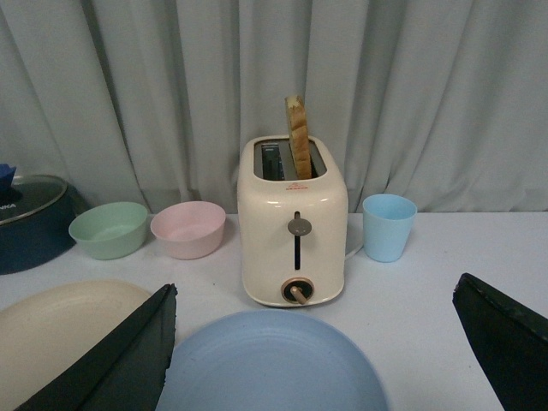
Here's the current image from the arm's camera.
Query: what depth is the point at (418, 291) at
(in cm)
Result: 45.5
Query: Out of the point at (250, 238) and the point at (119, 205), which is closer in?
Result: point at (250, 238)
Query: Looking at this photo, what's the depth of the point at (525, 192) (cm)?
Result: 59.4
